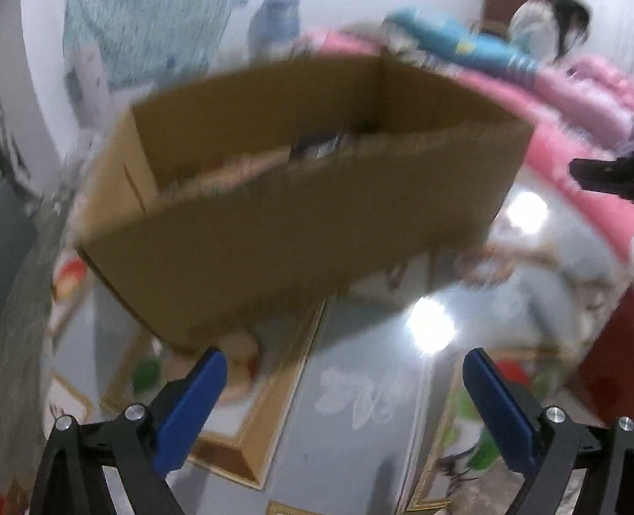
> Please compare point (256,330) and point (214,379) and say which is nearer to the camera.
point (214,379)
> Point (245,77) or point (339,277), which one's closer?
point (339,277)
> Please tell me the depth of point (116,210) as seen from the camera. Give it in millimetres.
143
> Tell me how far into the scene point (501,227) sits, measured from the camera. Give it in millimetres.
240
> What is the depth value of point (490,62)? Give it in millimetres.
512
